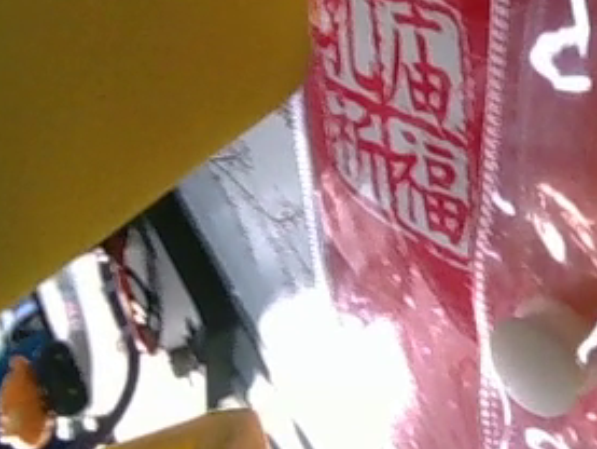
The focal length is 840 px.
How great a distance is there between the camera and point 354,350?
14.9 cm

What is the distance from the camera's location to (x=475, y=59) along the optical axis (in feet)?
0.30

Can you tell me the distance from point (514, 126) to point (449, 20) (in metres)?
0.01

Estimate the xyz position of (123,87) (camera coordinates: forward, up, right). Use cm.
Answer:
(6.5, 1.0, -1.3)

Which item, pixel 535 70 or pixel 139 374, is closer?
pixel 535 70

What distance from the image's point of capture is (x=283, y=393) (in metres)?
0.24

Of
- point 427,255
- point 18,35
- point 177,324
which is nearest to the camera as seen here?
point 18,35

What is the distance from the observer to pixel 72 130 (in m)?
0.06

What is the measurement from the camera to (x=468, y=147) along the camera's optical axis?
9.8 centimetres

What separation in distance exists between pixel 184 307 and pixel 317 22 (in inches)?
6.49

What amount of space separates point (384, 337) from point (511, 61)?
0.06 metres

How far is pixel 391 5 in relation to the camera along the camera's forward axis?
0.332ft

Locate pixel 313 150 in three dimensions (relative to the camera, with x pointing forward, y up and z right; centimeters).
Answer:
(13.4, 1.2, 0.3)

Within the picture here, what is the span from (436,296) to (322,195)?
2.9 cm

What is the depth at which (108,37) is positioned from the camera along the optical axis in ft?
0.21

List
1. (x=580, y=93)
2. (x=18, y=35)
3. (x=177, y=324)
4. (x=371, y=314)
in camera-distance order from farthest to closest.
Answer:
(x=177, y=324)
(x=371, y=314)
(x=580, y=93)
(x=18, y=35)

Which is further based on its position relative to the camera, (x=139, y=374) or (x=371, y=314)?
(x=139, y=374)

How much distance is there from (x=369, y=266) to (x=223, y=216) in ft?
0.36

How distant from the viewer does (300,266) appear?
0.19m

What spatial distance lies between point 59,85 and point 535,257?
0.187 ft

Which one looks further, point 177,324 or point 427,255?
point 177,324

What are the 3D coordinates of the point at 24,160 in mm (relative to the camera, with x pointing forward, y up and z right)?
(61, 5, -18)

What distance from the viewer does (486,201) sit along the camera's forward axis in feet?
0.32
